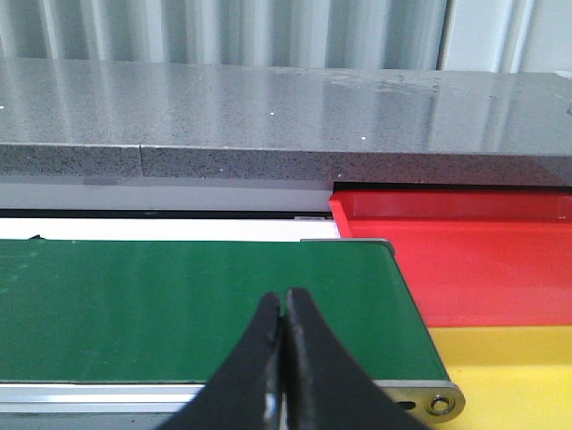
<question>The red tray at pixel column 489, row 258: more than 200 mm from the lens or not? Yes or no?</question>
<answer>yes</answer>
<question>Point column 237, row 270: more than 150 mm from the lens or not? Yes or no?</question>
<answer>yes</answer>
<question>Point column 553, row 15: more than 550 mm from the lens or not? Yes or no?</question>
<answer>yes</answer>
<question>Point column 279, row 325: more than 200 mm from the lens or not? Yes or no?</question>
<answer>no</answer>
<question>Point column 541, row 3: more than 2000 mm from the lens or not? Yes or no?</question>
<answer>no</answer>
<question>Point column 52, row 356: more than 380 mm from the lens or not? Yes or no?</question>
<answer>no</answer>
